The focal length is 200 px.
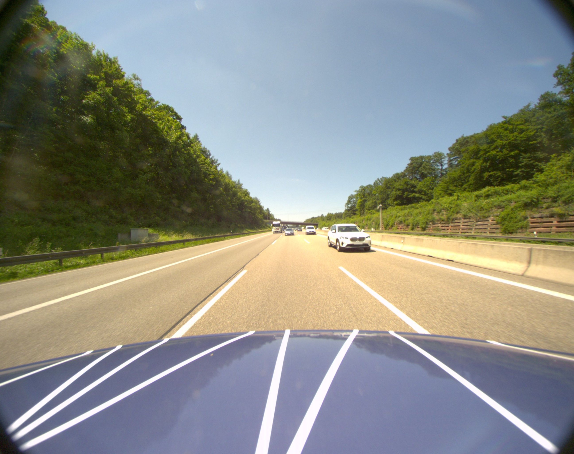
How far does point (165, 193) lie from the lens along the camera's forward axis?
106 feet

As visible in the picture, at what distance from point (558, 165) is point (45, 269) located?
150 ft

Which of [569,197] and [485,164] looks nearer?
[569,197]

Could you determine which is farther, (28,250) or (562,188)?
(562,188)

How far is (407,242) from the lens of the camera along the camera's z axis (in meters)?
11.2

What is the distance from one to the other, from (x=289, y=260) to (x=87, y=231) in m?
14.4

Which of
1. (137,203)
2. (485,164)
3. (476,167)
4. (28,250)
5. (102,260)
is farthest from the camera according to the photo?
(476,167)

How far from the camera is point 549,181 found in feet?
77.4

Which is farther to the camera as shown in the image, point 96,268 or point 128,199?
point 128,199

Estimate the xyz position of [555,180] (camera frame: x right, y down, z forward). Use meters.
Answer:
(31.16, -5.71, 23.48)

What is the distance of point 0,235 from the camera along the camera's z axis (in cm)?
951

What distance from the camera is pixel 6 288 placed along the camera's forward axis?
6485 millimetres

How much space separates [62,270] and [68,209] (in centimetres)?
1046

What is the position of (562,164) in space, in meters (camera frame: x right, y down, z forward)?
(31.92, -7.48, 23.48)

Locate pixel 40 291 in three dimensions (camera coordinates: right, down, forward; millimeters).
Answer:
(-7378, 1854, 6012)

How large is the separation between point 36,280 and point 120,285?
4.09m

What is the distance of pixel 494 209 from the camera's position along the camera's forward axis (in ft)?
97.7

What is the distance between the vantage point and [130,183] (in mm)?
22362

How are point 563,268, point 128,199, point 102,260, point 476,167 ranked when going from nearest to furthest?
point 563,268 → point 102,260 → point 128,199 → point 476,167

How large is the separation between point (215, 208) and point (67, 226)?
33.9 meters

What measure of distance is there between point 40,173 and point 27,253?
1145 centimetres

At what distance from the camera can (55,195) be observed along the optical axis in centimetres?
1615

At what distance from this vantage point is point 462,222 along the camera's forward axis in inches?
1363
